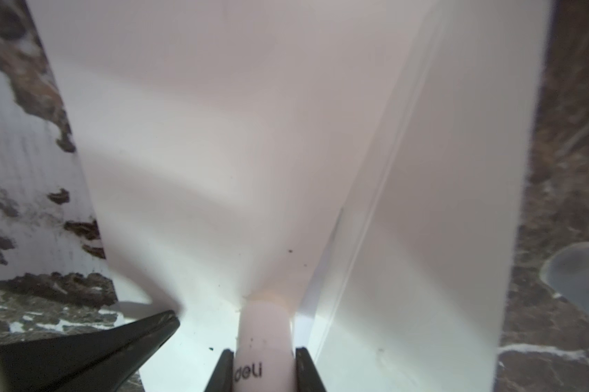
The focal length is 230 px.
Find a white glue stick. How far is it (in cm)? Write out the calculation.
Pixel: (265, 370)
Edges: (235, 354), (293, 354)
Apparent size = 293 - 235 = 58 px
Actual size ~ 2.1 cm
Depth = focal length * actual size / apparent size = 230 * 2.1 / 58 = 8.3 cm
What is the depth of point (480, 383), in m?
0.165
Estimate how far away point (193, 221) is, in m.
0.100
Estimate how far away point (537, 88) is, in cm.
7.8
